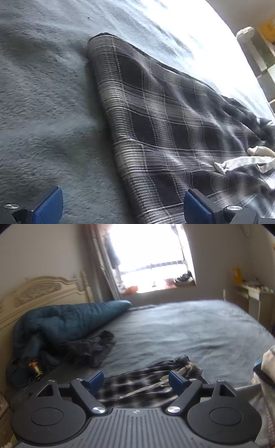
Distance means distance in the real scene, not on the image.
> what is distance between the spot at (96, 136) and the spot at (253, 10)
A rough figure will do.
238 centimeters
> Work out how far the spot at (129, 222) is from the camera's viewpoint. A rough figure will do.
18 centimeters
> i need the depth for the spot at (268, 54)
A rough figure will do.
209 centimeters
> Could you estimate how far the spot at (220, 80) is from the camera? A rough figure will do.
63 centimeters
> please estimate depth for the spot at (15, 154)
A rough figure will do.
14 centimeters
